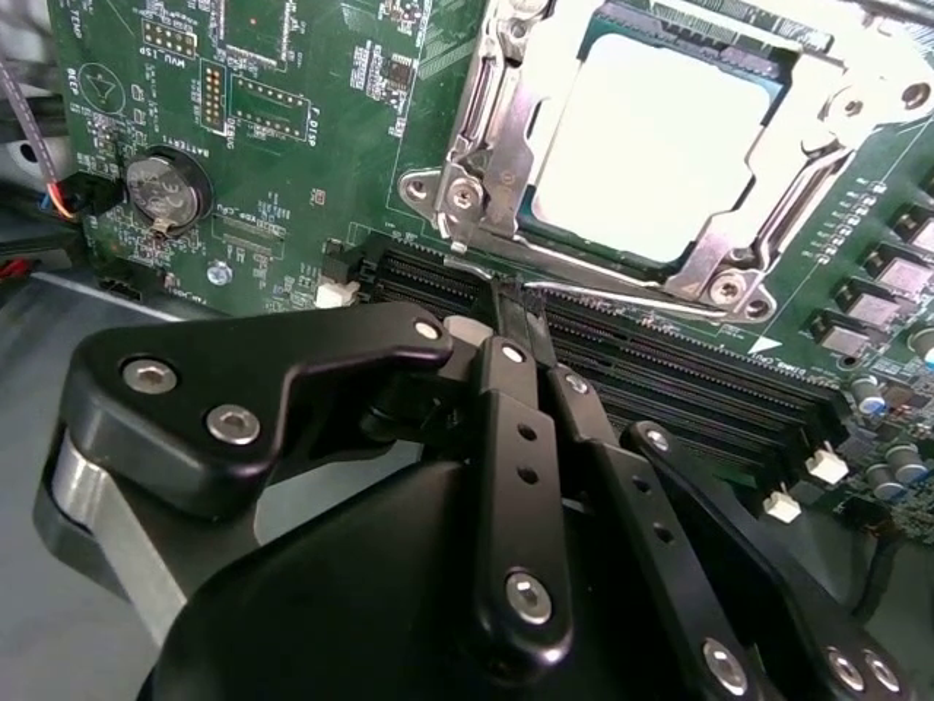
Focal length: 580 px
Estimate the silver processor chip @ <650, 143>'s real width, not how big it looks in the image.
about 4.3 centimeters

